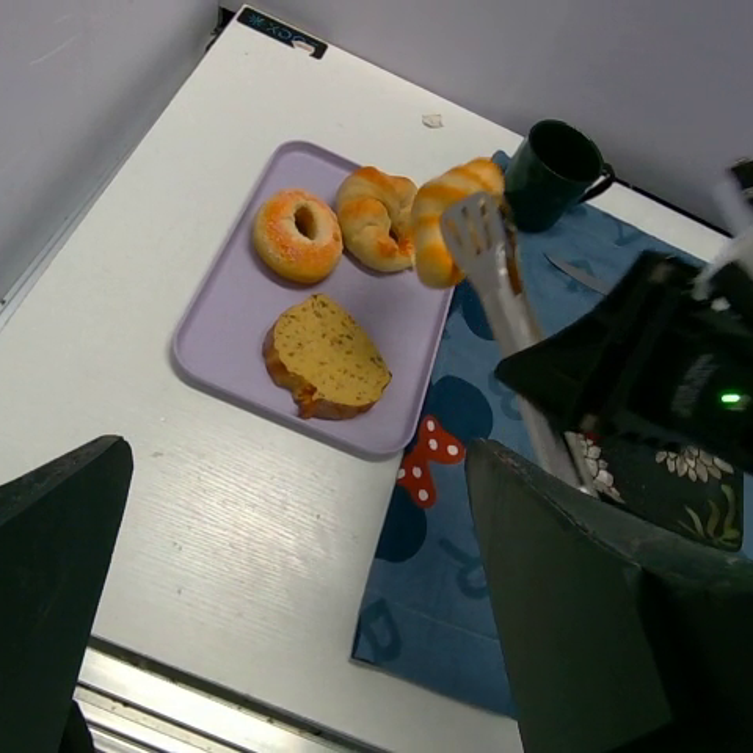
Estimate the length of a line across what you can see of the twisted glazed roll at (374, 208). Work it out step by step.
Actual size ≈ 10.0 cm
Edge pixels: (373, 268), (376, 168)
Size in the image = √((376 - 373)² + (268 - 168)²) = 100 px
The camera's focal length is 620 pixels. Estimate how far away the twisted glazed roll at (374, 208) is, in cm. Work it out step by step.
Depth = focal length × actual size / size in the image = 620 × 10.0 / 100 = 62.0 cm
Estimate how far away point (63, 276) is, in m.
0.524
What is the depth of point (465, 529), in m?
0.514
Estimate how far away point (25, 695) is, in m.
0.101
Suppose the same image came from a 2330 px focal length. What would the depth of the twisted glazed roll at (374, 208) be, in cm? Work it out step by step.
Depth = focal length × actual size / size in the image = 2330 × 10.0 / 100 = 233.0 cm
